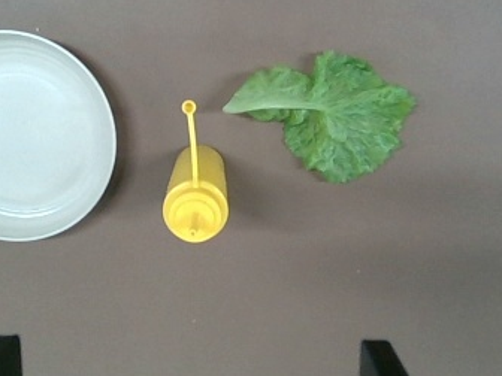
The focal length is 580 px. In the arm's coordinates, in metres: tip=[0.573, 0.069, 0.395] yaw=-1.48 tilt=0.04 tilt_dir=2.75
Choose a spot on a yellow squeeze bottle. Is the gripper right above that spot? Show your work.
Yellow squeeze bottle: pixel (194, 200)
Where the gripper would land: (226, 141)
Gap right in the picture ~ -0.020 m
Gap up in the picture ~ -0.019 m
Picture right, in the arm's axes = (cos(yaw), sin(yaw)) = (cos(-1.48), sin(-1.48)) = (0.091, -0.996)
Picture up, in the arm's axes = (-sin(yaw), cos(yaw)) = (0.996, 0.091)
Move = gap right * picture right + gap up * picture up = -0.020 * (0.091, -0.996) + (-0.019) * (0.996, 0.091) = (-0.021, 0.018) m
Goal = tip + move = (0.573, 0.069) + (-0.021, 0.018) = (0.552, 0.087) m
Distance to move = sqrt((-0.021)**2 + 0.018**2) = 0.028 m
Lined up (within 0.02 m)? 0.028 >= 0.02, so no
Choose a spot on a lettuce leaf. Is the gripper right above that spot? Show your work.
Lettuce leaf: pixel (341, 114)
Where the gripper would land: (226, 141)
Gap right in the picture ~ 0.106 m
Gap up in the picture ~ 0.027 m
Picture right, in the arm's axes = (cos(yaw), sin(yaw)) = (cos(-1.48), sin(-1.48)) = (0.091, -0.996)
Picture up, in the arm's axes = (-sin(yaw), cos(yaw)) = (0.996, 0.091)
Move = gap right * picture right + gap up * picture up = 0.106 * (0.091, -0.996) + 0.027 * (0.996, 0.091) = (0.037, -0.103) m
Goal = tip + move = (0.573, 0.069) + (0.037, -0.103) = (0.610, -0.034) m
Distance to move = sqrt(0.037**2 + (-0.103)**2) = 0.109 m
Lined up (within 0.02 m)? 0.109 >= 0.02, so no
